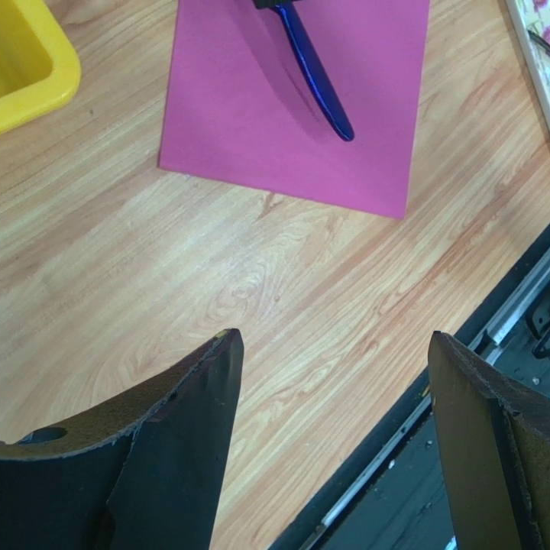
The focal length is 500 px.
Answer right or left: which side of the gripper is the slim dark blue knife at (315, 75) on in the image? Left
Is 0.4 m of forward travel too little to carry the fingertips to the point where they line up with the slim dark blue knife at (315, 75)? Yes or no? No
